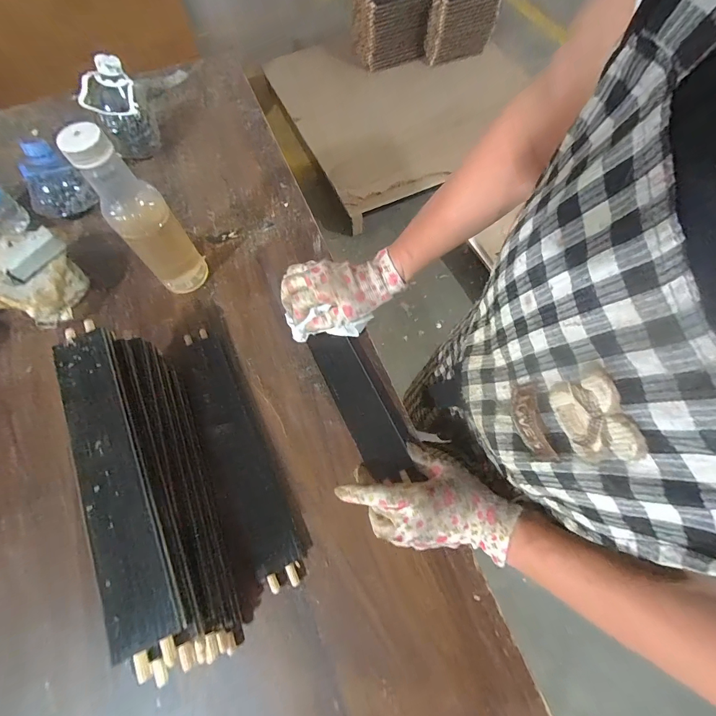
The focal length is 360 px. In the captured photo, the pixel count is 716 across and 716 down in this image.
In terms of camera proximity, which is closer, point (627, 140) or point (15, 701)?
point (627, 140)

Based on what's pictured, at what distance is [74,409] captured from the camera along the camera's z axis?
321mm

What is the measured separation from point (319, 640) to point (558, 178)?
42.8cm

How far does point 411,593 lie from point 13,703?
0.379 metres

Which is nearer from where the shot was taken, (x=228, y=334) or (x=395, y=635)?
(x=395, y=635)

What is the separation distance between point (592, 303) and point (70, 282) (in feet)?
1.886

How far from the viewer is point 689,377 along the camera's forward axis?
15.1 centimetres

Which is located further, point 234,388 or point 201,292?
point 201,292

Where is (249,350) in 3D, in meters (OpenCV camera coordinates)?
(-0.139, -0.010, 0.457)

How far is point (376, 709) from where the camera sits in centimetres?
31.8

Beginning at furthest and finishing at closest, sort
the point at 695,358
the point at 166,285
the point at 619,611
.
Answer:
the point at 166,285
the point at 619,611
the point at 695,358

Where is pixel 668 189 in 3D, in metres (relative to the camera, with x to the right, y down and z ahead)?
(0.129, -0.070, 0.148)

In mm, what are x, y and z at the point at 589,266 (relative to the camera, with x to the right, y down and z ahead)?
(117, -46, 180)

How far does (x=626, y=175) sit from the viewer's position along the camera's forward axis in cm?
16.6

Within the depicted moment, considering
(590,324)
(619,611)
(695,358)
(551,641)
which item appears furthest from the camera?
(551,641)

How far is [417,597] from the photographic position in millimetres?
353

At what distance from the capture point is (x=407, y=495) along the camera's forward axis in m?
0.333

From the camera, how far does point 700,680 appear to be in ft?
0.763

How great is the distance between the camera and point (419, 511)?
1.071 feet

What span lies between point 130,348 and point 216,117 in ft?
1.600

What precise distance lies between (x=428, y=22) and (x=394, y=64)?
0.639 ft

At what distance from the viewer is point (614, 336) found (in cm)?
17.5

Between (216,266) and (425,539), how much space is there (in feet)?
1.449
